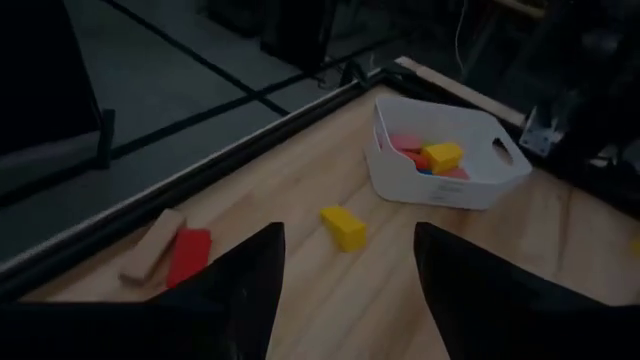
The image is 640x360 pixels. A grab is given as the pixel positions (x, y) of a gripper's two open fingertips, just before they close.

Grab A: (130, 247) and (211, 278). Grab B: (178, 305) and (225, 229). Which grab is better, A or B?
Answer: A

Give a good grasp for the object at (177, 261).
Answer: [[144, 294], [195, 219]]

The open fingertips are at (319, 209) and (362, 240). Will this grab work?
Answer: No

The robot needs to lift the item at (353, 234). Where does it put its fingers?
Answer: [[319, 243], [363, 213]]

